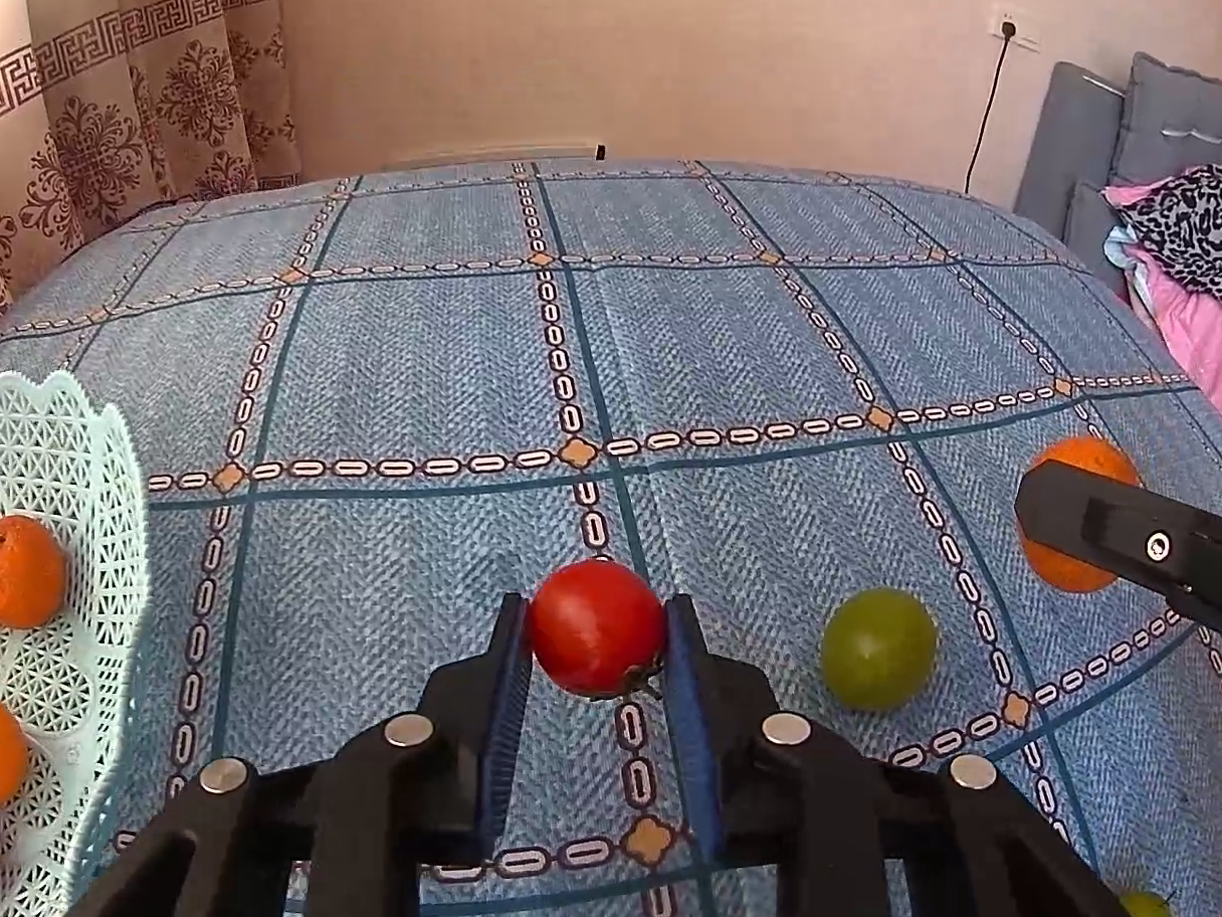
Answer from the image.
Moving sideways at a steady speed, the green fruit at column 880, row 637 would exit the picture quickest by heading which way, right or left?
right

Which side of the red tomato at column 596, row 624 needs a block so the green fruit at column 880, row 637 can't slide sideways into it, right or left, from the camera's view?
right

